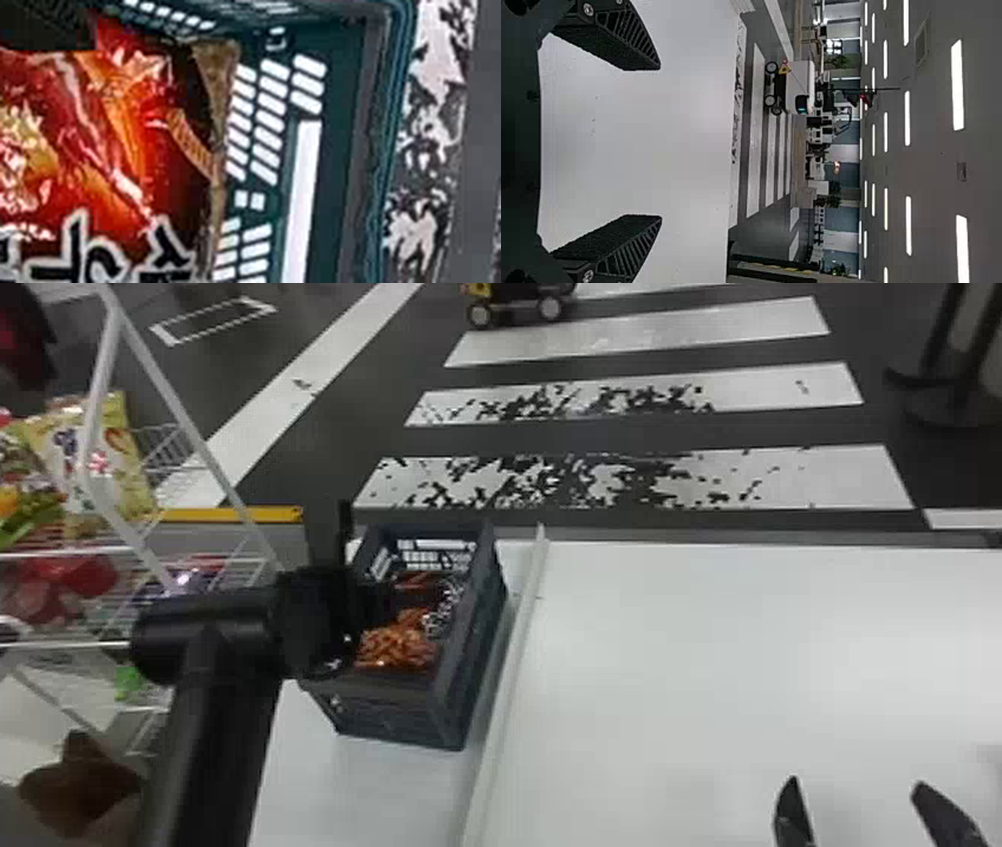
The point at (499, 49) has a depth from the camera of 2.05 metres.
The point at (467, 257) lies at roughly 1.97 metres from the camera.
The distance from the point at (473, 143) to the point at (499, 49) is 0.38 metres.
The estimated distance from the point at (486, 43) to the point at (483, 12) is 0.11 metres.
